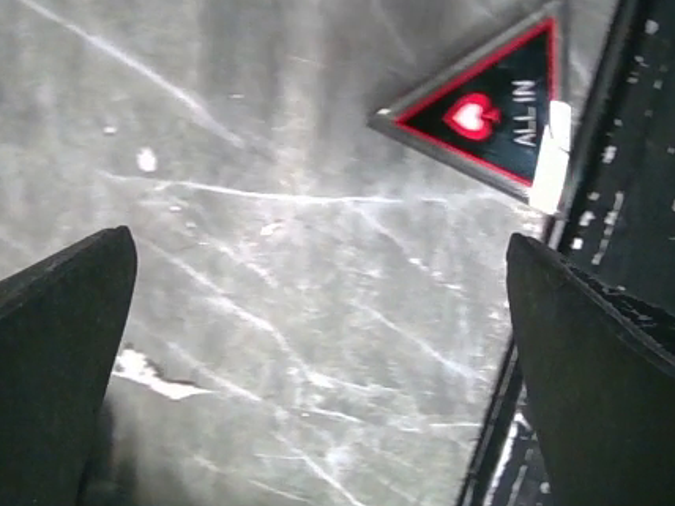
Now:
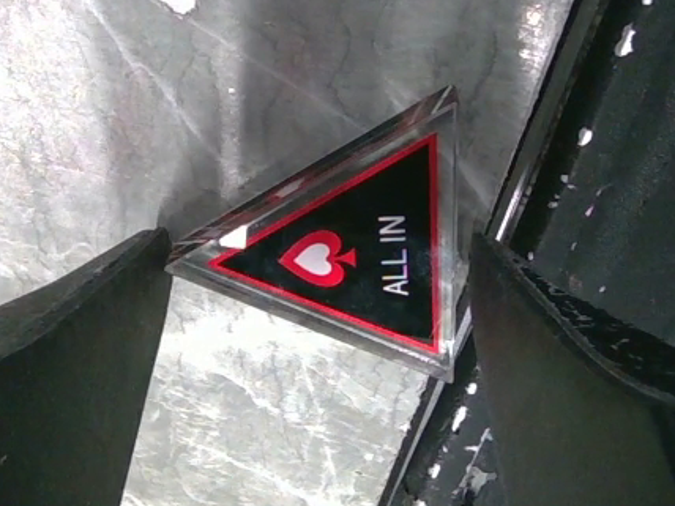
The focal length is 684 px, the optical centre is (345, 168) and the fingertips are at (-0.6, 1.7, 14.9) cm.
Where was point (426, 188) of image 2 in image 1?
[546, 60]
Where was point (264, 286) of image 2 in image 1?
[430, 139]
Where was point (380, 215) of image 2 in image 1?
[515, 80]
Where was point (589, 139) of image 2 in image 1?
[655, 28]
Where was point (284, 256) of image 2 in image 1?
[446, 114]
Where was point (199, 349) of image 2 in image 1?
[372, 210]
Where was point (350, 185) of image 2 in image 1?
[496, 58]
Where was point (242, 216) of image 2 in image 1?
[418, 87]
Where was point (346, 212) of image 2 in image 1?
[491, 78]
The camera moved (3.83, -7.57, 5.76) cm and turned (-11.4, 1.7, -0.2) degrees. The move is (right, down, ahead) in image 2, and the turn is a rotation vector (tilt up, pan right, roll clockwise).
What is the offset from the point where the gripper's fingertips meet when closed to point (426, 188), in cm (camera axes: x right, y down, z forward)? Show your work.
Same point in image 1: (546, 60)
Lens distortion: small
Without the rotation = (546, 60) rotated by (11.4, -1.7, 0.2) degrees = (535, -84)
Disparity in y = -84 - 188 = -272 px
Pixels from centre = -84 - 168 = -252 px
Depth = (focal length * move down - pixels from centre * move ahead) / disparity = (684 * (-7.57) - (-252) * 5.76) / (-272) = (-5177.88 - (-1451.52)) / (-272) = -3726.36 / (-272) = 13.7 cm
Right of the camera = (x - centre x) * depth / focal length = (426 - 345) * 13.7 / 684 = 1.6 cm
Down from the camera = (y - centre y) * depth / focal length = (188 - 168) * 13.7 / 684 = 0.4 cm
Offset = (right, down, depth) - fingertips = (1.6, 0.4, 13.7) - (-0.6, 1.7, 14.9) = (2.2, -1.3, -1.2) cm
Would the fingertips close on that exact spot? no
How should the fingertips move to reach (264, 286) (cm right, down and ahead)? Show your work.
Same point in image 1: (430, 139)
Lens distortion: small
Without the rotation = (430, 139) rotated by (11.4, -1.7, 0.2) degrees = (412, 0)
Disparity in y = 0 - 286 = -286 px
Pixels from centre = 0 - 168 = -168 px
Depth = (focal length * move down - pixels from centre * move ahead) / disparity = (684 * (-7.57) - (-168) * 5.76) / (-286) = (-5177.88 - (-967.68)) / (-286) = -4210.2 / (-286) = 14.7 cm
Right of the camera = (x - centre x) * depth / focal length = (264 - 345) * 14.7 / 684 = -1.7 cm
Down from the camera = (y - centre y) * depth / focal length = (286 - 168) * 14.7 / 684 = 2.5 cm
Offset = (right, down, depth) - fingertips = (-1.7, 2.5, 14.7) - (-0.6, 1.7, 14.9) = (-1.1, 0.8, -0.2) cm
Would the fingertips close on that exact spot? yes
